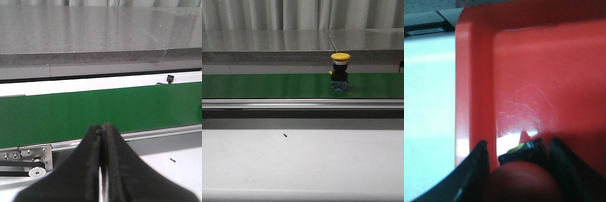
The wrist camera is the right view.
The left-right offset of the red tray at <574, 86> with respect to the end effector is 4.6 centimeters to the right.
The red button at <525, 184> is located 2.7 centimeters from the end effector's fingertips.
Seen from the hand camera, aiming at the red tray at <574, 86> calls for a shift up.
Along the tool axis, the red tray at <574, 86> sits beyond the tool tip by 7.7 centimeters.
